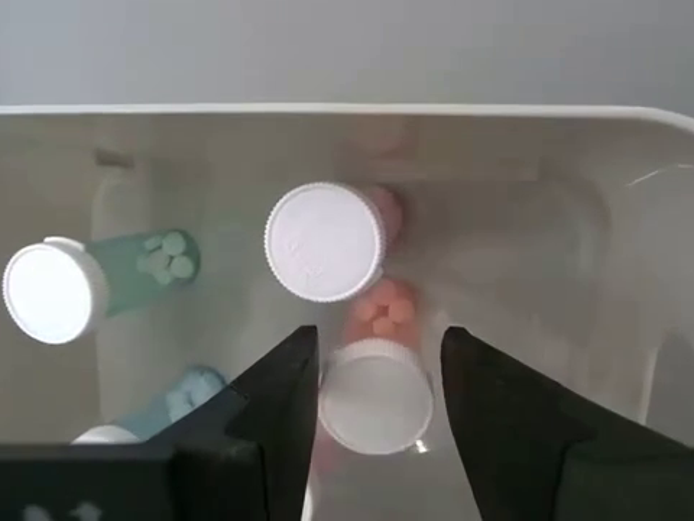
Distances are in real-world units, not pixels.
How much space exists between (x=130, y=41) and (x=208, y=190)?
0.066 m

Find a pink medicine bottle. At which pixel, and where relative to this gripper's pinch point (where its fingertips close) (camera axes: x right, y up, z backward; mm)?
[372,392], offset (-3, -9, 9)

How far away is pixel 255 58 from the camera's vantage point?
17.4 centimetres

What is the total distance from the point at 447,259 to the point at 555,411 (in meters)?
0.108

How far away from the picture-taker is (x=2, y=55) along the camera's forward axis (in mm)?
192

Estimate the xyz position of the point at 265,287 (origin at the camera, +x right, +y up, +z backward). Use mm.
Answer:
(-33, -11, -185)

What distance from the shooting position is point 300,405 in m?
0.080

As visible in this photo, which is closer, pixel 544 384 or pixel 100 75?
pixel 544 384

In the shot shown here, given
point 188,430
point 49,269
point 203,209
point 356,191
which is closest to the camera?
point 188,430

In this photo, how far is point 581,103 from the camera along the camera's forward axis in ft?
0.513

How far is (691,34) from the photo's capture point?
0.485 ft

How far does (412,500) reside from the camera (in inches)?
7.45

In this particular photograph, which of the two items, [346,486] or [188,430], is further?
[346,486]

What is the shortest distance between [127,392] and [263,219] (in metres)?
0.101

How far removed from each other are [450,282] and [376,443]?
8.4cm

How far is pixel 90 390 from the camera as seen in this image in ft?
0.656

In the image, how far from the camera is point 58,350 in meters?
0.187

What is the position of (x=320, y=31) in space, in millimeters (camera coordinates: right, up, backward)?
(-10, 82, -168)

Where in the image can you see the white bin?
(305,119)
